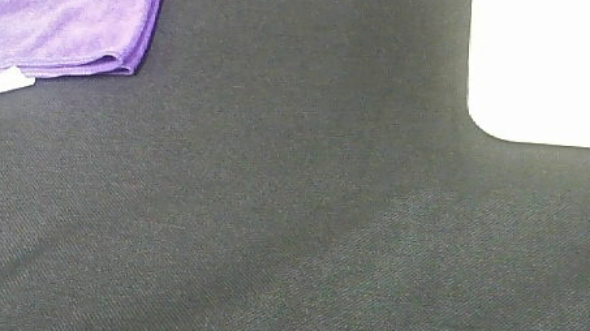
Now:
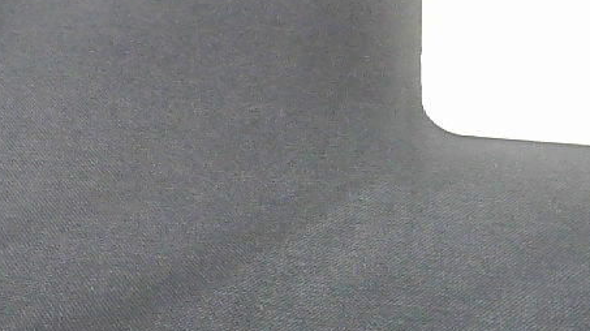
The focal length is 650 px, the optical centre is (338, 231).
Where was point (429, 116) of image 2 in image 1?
[475, 122]
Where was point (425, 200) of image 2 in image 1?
[471, 205]
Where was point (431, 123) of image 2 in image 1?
[478, 128]
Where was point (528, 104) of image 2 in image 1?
[576, 110]
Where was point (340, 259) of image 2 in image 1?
[386, 265]
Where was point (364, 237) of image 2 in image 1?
[409, 243]
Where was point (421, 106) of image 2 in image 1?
[467, 111]
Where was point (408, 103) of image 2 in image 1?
[454, 108]
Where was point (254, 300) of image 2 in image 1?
[300, 304]
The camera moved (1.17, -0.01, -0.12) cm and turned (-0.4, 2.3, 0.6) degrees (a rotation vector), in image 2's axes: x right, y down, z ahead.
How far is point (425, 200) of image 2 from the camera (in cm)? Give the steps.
In image 1: (471, 205)
Lens distortion: small
Corrected for the turn = (471, 205) rotated by (0.4, -2.3, -0.6) degrees = (444, 199)
Shift in x = 444 - 425 = 19 px
Pixels from centre = 444 - 338 = 106 px
Depth = (focal length * move right - pixels from centre * move ahead) / shift = (650 * 1.17 - 106 * (-0.12)) / 19 = (760.5 - (-12.72)) / 19 = 773.22 / 19 = 40.7 cm
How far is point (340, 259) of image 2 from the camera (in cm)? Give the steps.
In image 1: (386, 265)
Lens distortion: small
Corrected for the turn = (386, 265) rotated by (0.4, -2.3, -0.6) degrees = (360, 260)
Shift in x = 360 - 340 = 20 px
Pixels from centre = 360 - 338 = 22 px
Depth = (focal length * move right - pixels from centre * move ahead) / shift = (650 * 1.17 - 22 * (-0.12)) / 20 = (760.5 - (-2.64)) / 20 = 763.14 / 20 = 38.2 cm
